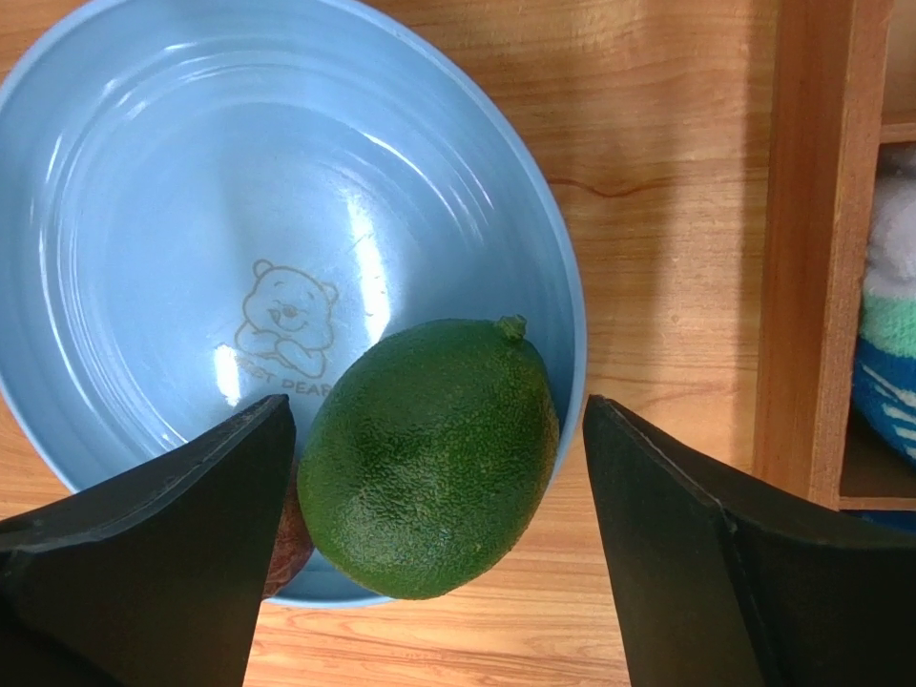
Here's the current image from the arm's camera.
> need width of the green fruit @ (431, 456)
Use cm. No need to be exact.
around 7 centimeters
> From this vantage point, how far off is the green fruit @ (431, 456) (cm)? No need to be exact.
around 14 centimeters
